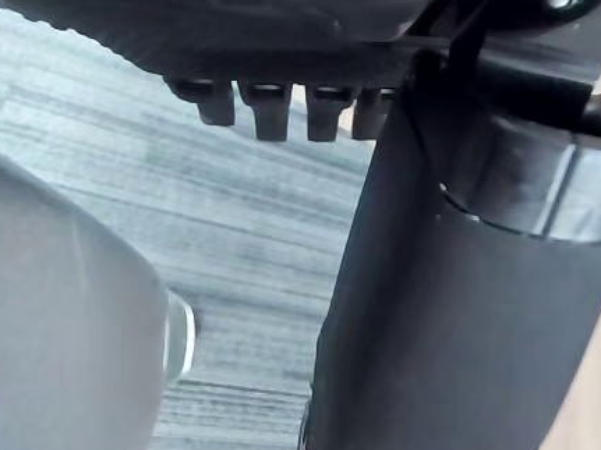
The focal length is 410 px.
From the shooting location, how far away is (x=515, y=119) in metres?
0.037

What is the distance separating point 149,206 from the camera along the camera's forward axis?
20.59 inches

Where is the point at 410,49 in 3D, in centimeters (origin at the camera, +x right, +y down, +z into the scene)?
(1.9, -3.1, 7.1)

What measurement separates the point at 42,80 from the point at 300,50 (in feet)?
1.825

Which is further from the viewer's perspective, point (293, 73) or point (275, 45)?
point (293, 73)

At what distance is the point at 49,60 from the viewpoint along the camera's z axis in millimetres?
523

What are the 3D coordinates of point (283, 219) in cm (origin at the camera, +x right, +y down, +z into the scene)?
(-2.3, -0.8, 57.4)

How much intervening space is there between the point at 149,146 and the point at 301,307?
28.3 centimetres

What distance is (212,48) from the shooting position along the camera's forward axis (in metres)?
0.071

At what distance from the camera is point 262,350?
1.736ft

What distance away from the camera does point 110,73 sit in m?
0.543

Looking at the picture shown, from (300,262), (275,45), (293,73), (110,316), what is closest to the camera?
(275,45)

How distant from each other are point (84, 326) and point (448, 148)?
117mm

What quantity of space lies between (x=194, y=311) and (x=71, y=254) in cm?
43.2

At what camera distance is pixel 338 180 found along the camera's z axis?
2.015 ft

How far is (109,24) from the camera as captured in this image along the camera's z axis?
0.062m

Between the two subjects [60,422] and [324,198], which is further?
[324,198]

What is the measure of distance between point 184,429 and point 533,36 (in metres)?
0.527

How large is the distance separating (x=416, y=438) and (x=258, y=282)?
0.501m

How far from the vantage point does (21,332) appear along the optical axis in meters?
0.103

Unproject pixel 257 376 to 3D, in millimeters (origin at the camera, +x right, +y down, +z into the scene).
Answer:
(-52, 184, 520)

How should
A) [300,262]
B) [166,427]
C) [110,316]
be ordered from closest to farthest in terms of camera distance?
1. [110,316]
2. [166,427]
3. [300,262]

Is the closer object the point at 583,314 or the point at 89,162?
the point at 583,314
